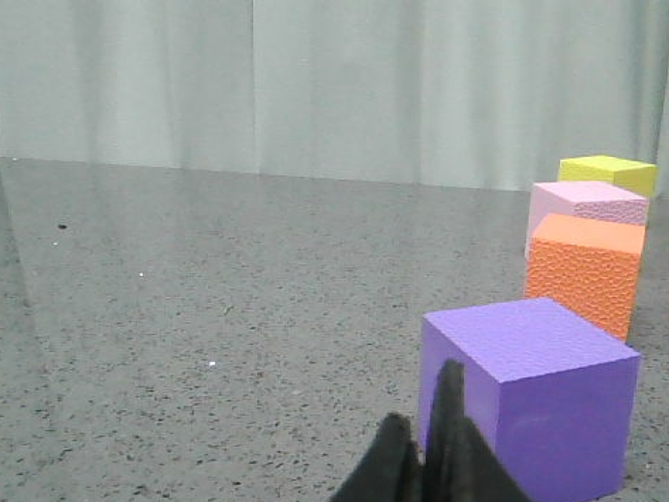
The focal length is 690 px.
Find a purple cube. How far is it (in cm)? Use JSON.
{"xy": [536, 396], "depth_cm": 23.2}
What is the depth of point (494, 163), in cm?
76.5
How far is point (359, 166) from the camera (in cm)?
76.9
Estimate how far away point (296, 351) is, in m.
0.366
